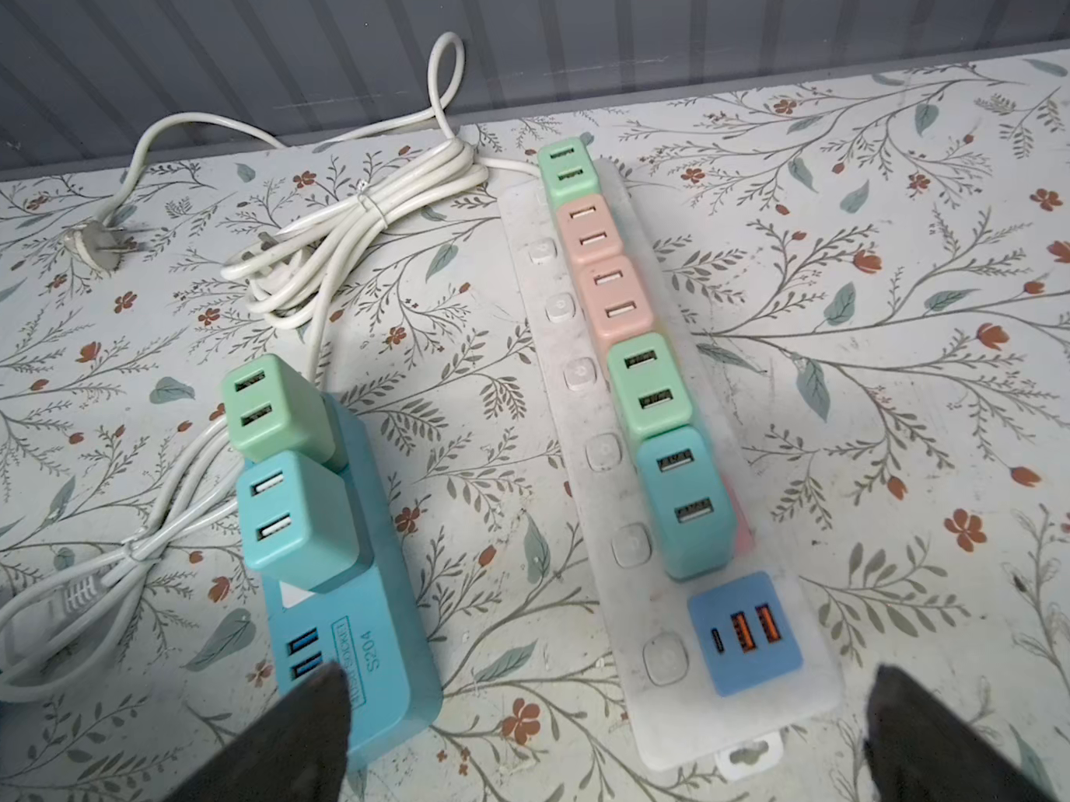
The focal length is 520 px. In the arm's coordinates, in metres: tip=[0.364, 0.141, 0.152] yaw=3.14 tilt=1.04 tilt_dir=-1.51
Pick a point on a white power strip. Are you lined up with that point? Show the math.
White power strip: pixel (691, 723)
Where the gripper would land if lowered straight down: (640, 723)
Gap right in the image ~ 0.018 m
Gap up in the image ~ 0.000 m
Image right, in the arm's axes = (cos(yaw), sin(yaw)) = (cos(3.14), sin(3.14)) = (-1.000, 0.002)
Image up, in the arm's axes = (-sin(yaw), cos(yaw)) = (-0.002, -1.000)
Move = gap right * image right + gap up * image up = 0.018 * (-1.000, 0.002) + 0.000 * (-0.002, -1.000) = (-0.018, 0.000) m
New position = tip + move = (0.364, 0.141) + (-0.018, 0.000) = (0.346, 0.141) m
Distance to move = sqrt((-0.018)**2 + 0.000**2) = 0.018 m
Lined up (within 0.02 m)? 0.018 < 0.02, so yes
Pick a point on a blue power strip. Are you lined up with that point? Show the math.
Blue power strip: pixel (354, 626)
Where the gripper would land if lowered straight down: (640, 723)
Gap right in the image ~ -0.116 m
Gap up in the image ~ 0.034 m
Image right, in the arm's axes = (cos(yaw), sin(yaw)) = (cos(3.14), sin(3.14)) = (-1.000, 0.002)
Image up, in the arm's axes = (-sin(yaw), cos(yaw)) = (-0.002, -1.000)
Move = gap right * image right + gap up * image up = -0.116 * (-1.000, 0.002) + 0.034 * (-0.002, -1.000) = (0.116, -0.034) m
New position = tip + move = (0.364, 0.141) + (0.116, -0.034) = (0.480, 0.107) m
Distance to move = sqrt(0.116**2 + (-0.034)**2) = 0.121 m
Lined up (within 0.02 m)? 0.121 >= 0.02, so no
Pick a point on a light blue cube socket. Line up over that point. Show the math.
Light blue cube socket: pixel (686, 493)
Where the gripper would land if lowered straight down: (640, 723)
Gap right in the image ~ 0.021 m
Gap up in the image ~ 0.061 m
Image right, in the arm's axes = (cos(yaw), sin(yaw)) = (cos(3.14), sin(3.14)) = (-1.000, 0.002)
Image up, in the arm's axes = (-sin(yaw), cos(yaw)) = (-0.002, -1.000)
Move = gap right * image right + gap up * image up = 0.021 * (-1.000, 0.002) + 0.061 * (-0.002, -1.000) = (-0.021, -0.061) m
New position = tip + move = (0.364, 0.141) + (-0.021, -0.061) = (0.343, 0.080) m
Distance to move = sqrt((-0.021)**2 + (-0.061)**2) = 0.065 m
Lined up already (within 0.02 m)? 0.065 >= 0.02, so no
